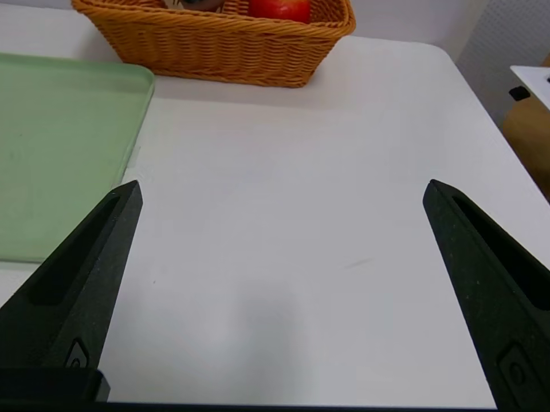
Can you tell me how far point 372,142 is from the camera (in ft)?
1.332

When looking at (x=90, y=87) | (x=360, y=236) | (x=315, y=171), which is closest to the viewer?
(x=360, y=236)

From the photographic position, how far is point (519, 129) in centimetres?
195.5

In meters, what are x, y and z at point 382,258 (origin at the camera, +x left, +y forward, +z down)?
(-0.084, 0.300, 0.042)

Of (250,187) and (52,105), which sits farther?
(52,105)

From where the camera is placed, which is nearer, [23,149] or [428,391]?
[428,391]

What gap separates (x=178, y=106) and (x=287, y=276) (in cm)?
23.5

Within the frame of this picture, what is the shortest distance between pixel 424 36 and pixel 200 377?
58.7cm

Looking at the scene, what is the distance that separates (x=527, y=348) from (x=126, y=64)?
1.470 feet

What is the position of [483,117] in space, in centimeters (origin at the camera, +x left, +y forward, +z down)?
(-25.4, 47.3, -10.9)

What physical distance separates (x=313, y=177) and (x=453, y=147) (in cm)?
17.5

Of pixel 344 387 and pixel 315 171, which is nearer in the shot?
pixel 344 387

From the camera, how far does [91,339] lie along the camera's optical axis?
8.4 centimetres

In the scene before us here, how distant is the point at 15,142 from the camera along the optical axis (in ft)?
1.081

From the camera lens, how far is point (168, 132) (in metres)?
0.372

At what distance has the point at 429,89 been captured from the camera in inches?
19.79

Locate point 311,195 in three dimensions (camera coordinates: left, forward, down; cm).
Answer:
(-3.3, 33.8, -0.9)

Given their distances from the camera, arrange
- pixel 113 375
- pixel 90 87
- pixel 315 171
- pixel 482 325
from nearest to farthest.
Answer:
pixel 482 325 → pixel 113 375 → pixel 315 171 → pixel 90 87

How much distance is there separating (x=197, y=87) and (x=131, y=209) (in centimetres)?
35.1

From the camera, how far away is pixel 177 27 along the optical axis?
366 mm

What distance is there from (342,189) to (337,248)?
0.070 metres

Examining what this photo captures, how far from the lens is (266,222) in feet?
1.014

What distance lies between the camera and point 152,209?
30.2 cm
